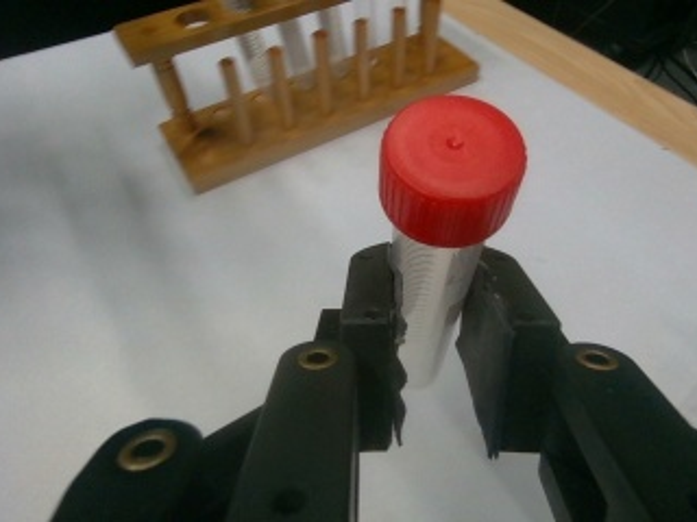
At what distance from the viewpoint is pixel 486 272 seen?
3.32 inches

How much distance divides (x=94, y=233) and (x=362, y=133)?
18.9 centimetres

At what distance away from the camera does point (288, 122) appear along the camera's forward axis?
1.062ft

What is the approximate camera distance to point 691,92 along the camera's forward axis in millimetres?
1358

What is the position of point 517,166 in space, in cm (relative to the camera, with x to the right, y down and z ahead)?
(2.0, -1.1, 5.4)

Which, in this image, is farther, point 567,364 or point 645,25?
point 645,25

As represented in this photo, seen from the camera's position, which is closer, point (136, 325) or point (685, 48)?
point (136, 325)

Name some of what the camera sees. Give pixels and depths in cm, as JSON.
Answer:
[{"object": "red cap", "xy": [451, 168], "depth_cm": 5.4}, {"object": "wooden rack", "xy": [303, 83], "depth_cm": 34.9}]

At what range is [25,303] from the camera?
0.896 ft

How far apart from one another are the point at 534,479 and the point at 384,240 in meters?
0.151

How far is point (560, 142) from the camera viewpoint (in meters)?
0.331

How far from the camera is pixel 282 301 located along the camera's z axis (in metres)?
0.265

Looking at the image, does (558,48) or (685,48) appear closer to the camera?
(558,48)

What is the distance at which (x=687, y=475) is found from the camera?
45 mm

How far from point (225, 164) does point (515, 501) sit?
253 mm

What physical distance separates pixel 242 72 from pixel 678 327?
0.365 metres

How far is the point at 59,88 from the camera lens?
0.399 m

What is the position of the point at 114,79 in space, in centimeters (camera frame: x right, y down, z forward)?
(-19.2, -15.0, 40.4)
